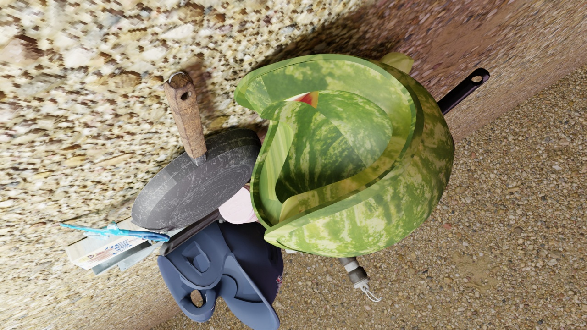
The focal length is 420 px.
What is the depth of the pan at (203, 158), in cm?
51.0
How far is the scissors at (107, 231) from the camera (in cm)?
55.4
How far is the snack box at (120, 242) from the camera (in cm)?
65.2
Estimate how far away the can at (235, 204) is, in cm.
73.1
